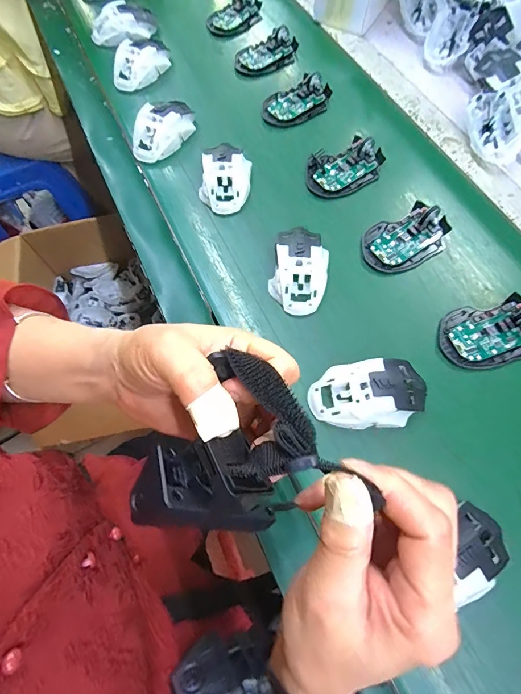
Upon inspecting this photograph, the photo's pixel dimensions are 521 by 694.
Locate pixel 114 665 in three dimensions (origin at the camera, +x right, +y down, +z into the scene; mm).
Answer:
(-84, 183, 211)

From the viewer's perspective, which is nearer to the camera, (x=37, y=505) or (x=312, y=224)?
(x=37, y=505)

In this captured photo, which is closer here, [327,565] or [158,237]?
[327,565]

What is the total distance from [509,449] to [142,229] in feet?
1.590

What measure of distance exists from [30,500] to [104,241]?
86.8 cm

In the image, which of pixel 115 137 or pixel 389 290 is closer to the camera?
pixel 389 290

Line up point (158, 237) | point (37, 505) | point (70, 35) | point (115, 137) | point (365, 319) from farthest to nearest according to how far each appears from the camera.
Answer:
point (70, 35) → point (115, 137) → point (158, 237) → point (365, 319) → point (37, 505)

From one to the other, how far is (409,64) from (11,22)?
74.5 centimetres

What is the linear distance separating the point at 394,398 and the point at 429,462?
6.7 cm

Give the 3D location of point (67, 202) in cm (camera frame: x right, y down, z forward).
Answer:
(-58.0, -43.6, 110.4)

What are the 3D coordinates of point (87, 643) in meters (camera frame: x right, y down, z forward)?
(-0.097, 0.166, 0.205)

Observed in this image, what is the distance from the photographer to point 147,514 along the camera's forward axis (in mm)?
172

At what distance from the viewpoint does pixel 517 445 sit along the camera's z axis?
14.15 inches

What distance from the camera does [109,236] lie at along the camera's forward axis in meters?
0.950

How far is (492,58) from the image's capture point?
53.9cm

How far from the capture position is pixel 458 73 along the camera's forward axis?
58.5cm

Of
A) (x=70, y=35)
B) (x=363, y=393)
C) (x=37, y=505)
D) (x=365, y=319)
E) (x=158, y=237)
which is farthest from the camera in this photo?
(x=70, y=35)

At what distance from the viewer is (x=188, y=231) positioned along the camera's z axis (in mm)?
471

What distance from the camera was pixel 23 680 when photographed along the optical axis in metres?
0.173

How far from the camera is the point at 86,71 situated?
0.592 meters

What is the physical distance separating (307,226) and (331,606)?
1.371 ft

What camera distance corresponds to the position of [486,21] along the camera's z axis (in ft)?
1.829

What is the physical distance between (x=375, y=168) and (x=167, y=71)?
38.5 centimetres
